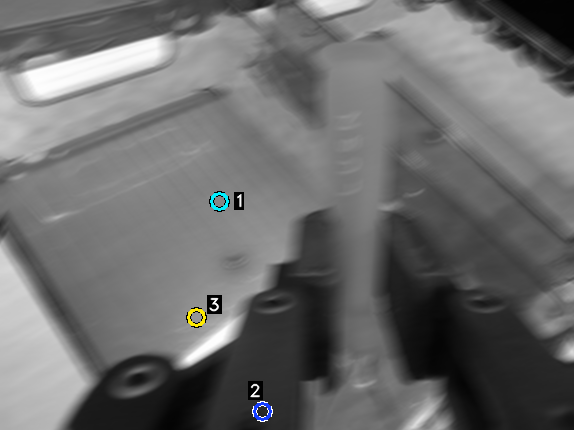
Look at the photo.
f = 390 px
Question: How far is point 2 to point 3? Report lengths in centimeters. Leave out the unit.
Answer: 16.3

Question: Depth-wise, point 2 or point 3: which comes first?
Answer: point 2

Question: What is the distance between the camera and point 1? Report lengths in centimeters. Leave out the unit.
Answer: 24.3

